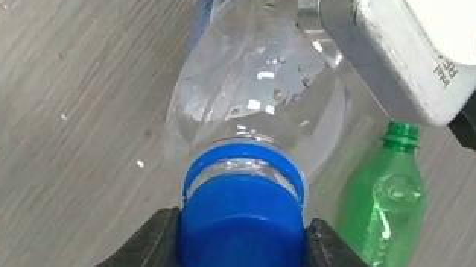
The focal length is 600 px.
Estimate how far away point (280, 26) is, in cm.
19.2
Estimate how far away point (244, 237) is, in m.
0.130
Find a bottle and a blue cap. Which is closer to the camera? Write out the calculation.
Bottle: at (382, 204), depth ≈ 46.8 cm
Blue cap: at (241, 234), depth ≈ 13.0 cm
Comparison: 13.0 < 46.8
Closer: blue cap
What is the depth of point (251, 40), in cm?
19.7
